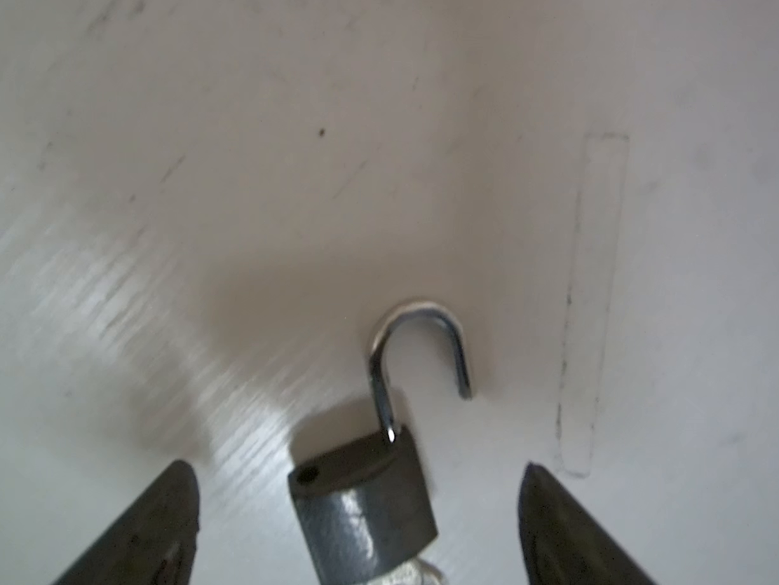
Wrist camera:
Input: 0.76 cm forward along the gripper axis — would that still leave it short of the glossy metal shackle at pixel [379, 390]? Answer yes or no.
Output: yes
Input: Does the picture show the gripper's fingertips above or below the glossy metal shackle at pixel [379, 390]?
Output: The gripper's fingertips appear below the glossy metal shackle at pixel [379, 390] in the picture.
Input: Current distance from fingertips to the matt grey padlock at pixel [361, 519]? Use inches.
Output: The fingertips are 0.4 in from the matt grey padlock at pixel [361, 519].
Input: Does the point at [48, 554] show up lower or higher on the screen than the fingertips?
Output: In the shot, the point at [48, 554] appears lower than the fingertips.
